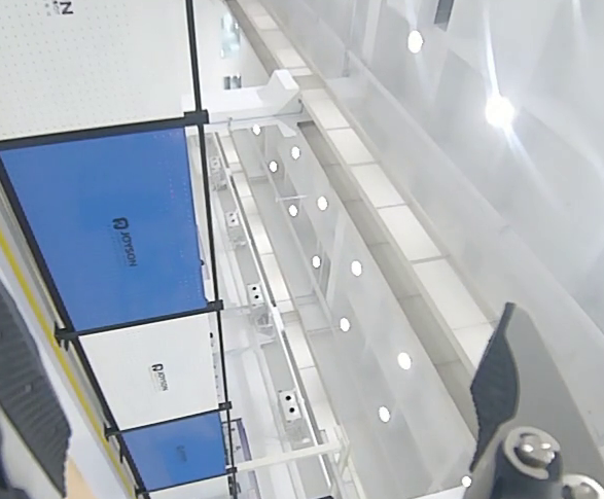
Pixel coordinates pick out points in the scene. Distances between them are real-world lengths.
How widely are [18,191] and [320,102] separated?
16.008 feet

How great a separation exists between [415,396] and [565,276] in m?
1.963

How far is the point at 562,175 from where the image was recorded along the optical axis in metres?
4.883

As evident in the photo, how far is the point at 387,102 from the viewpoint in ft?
21.051

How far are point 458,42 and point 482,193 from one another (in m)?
1.672

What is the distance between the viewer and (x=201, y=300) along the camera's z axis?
3.252 m

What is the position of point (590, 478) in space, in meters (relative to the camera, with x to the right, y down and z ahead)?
(0.048, 0.038, 0.083)

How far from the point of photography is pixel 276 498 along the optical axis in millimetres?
5365

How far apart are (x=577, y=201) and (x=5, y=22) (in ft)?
15.521

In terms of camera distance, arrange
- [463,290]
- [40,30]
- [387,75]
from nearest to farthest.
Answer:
[40,30] < [463,290] < [387,75]

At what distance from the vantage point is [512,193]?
5419mm

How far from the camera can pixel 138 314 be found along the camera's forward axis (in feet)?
10.470

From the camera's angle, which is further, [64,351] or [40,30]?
[64,351]

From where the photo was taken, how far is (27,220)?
8.411 ft

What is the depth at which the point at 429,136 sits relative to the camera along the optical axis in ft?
20.143

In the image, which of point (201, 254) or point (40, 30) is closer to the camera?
point (40, 30)

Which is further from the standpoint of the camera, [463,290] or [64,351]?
[463,290]

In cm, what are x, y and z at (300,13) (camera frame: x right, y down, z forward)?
(-2.1, -326.5, 702.4)

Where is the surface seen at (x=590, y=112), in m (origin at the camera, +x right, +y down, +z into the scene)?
(2.512, -1.193, 4.565)

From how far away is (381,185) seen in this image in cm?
647.5

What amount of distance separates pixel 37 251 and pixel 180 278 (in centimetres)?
86.6

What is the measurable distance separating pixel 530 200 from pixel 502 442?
5657mm

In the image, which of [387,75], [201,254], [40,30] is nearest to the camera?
[40,30]
